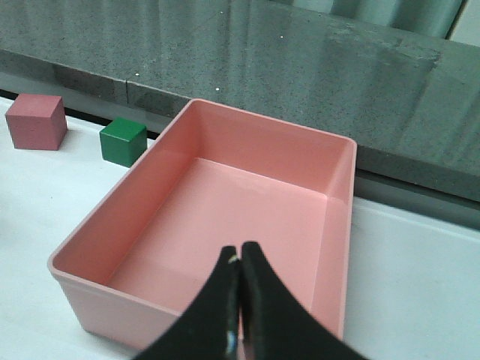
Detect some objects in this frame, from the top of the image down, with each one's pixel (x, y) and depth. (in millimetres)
1. red cube: [35, 121]; 525 mm
2. green cube: [123, 141]; 524 mm
3. pink plastic bin: [218, 175]; 555 mm

